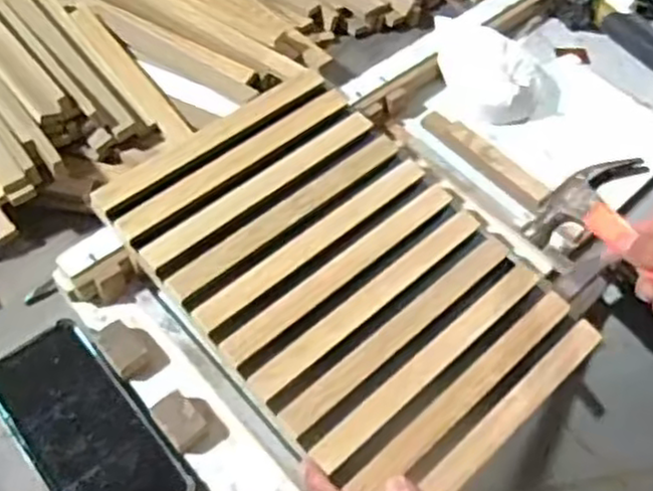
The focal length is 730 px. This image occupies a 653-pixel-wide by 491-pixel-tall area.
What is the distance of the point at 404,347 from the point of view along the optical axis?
0.545 meters

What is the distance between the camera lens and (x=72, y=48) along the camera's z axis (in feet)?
2.269

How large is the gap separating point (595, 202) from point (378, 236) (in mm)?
170

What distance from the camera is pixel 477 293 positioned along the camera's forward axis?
57.5cm

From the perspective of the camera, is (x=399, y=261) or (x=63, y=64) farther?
(x=63, y=64)

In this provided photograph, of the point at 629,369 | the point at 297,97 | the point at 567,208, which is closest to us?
the point at 567,208

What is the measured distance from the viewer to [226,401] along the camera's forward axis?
1.736 ft

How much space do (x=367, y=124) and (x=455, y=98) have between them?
0.126m

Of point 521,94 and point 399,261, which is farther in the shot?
point 521,94

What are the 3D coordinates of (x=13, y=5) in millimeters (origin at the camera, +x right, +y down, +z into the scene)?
(-311, -238, 711)

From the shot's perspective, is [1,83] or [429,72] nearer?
[1,83]

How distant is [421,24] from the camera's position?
816 millimetres

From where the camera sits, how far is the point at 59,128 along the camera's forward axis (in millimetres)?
638

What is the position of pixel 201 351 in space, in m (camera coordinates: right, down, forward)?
(-0.093, 0.079, 0.544)

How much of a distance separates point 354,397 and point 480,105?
328 millimetres

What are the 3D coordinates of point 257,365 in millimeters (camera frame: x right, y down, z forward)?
(-49, 85, 522)

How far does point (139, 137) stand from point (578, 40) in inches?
18.93

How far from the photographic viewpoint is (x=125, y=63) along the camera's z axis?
2.280ft

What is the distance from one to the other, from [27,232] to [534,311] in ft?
1.382

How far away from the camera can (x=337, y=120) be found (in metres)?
0.634

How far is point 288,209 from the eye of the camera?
23.16 inches

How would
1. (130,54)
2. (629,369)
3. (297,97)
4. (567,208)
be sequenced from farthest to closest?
(629,369), (130,54), (297,97), (567,208)

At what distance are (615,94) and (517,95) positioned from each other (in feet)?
0.416
